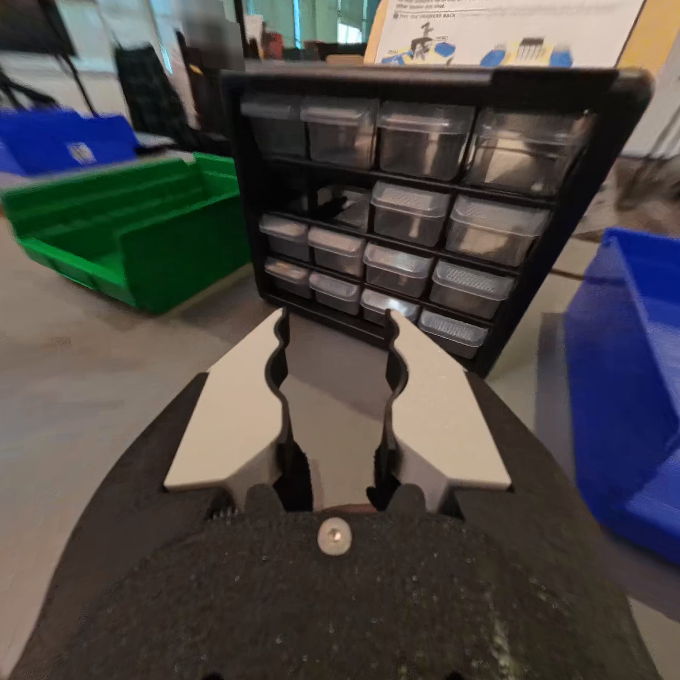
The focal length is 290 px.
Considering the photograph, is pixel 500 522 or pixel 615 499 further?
pixel 615 499

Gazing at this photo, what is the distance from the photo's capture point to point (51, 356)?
0.274 m

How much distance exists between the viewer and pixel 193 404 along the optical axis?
0.080 meters

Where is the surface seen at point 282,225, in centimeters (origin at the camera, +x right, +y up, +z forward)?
(-5.5, 11.0, 27.5)

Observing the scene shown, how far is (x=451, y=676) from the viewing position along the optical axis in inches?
1.49

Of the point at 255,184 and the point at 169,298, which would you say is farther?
the point at 169,298

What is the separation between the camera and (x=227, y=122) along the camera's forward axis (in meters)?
0.233

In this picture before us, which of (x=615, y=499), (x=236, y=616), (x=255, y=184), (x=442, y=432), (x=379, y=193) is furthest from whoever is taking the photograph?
(x=255, y=184)

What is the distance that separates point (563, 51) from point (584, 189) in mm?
326

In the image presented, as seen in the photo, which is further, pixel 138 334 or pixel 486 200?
pixel 138 334

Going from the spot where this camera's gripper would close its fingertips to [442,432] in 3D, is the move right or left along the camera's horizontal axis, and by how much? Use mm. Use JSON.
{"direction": "right", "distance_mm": 27}

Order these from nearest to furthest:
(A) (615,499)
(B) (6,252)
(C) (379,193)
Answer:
(A) (615,499)
(C) (379,193)
(B) (6,252)

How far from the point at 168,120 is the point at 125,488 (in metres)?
2.955

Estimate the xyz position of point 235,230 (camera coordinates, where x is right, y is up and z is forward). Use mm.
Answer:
(-137, 144, 373)

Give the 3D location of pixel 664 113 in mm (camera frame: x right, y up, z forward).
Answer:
(4410, 3082, 3876)

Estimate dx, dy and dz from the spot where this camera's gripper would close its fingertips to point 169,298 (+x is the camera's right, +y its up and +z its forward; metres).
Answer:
(-0.194, 0.032, 0.174)

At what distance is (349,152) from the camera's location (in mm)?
209

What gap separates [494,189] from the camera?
0.181 m

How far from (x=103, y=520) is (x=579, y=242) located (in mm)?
717

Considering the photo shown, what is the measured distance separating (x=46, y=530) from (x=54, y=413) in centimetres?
9.6

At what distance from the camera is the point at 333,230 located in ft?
0.840

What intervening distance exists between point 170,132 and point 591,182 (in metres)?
2.930

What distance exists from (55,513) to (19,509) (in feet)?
0.077

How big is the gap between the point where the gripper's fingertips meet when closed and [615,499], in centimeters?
18.4

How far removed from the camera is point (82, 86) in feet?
4.433

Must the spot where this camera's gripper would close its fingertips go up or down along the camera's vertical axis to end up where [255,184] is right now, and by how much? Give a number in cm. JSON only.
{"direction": "up", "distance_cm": 12.9}

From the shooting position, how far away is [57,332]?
0.298 meters
